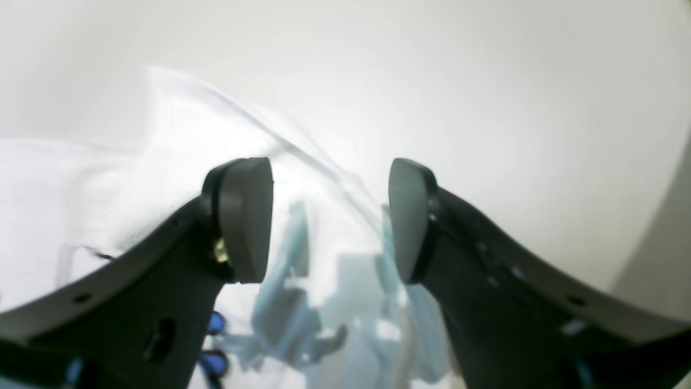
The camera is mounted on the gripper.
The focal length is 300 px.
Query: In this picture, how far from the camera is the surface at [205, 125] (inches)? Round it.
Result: 8 in
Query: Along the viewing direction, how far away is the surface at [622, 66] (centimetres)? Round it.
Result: 22 cm
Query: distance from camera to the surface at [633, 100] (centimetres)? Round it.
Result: 22 cm
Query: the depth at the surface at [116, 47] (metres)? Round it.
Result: 0.21 m
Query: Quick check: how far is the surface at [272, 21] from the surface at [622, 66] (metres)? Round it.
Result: 0.26 m
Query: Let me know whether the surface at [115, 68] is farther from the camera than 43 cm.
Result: no
